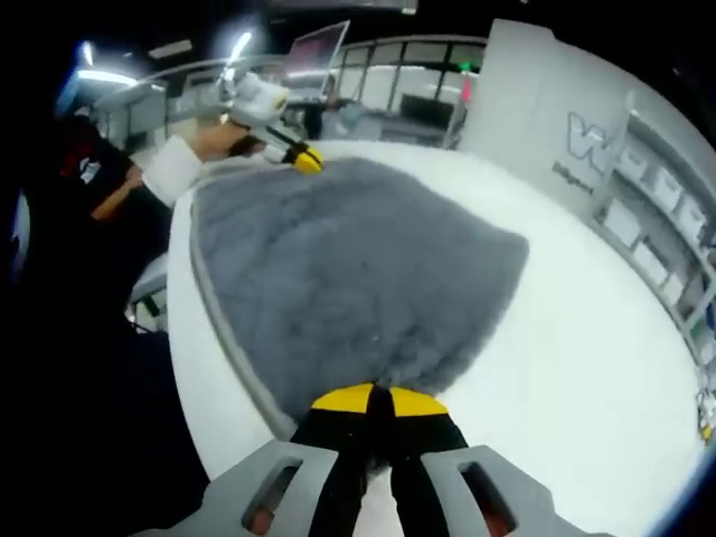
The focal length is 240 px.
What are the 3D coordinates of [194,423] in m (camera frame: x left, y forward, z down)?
(0.095, 0.081, 0.077)

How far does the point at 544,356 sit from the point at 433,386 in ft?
0.38

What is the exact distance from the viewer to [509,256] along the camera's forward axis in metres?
0.24

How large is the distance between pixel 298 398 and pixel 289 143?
13.64 inches

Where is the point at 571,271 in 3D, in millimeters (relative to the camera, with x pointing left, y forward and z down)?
(-332, 294, -12)

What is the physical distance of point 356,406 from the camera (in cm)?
8.5

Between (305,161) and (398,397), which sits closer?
(398,397)

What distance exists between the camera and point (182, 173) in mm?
322

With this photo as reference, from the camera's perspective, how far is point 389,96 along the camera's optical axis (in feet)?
10.93

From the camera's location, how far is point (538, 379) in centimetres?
13.9

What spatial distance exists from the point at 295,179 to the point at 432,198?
19.1cm

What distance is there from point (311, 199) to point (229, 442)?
0.25m

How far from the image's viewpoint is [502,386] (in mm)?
133

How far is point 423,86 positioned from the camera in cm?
281.1

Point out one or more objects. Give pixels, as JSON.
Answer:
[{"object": "laptop screen", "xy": [317, 47]}]

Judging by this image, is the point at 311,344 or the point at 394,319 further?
the point at 394,319

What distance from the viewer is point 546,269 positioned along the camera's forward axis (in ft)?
0.90

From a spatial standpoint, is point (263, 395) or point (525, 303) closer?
point (263, 395)
